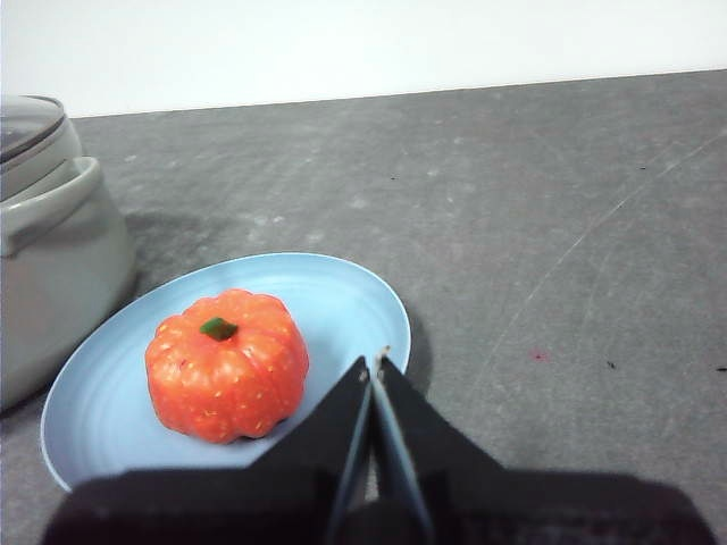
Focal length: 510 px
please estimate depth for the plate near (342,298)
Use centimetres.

34.0 centimetres

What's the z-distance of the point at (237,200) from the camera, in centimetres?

51.6 centimetres

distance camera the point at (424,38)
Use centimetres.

69.4 centimetres

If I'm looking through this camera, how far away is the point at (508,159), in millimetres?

503 millimetres

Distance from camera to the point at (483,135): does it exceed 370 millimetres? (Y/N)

Y

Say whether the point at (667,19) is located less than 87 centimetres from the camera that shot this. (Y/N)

Y

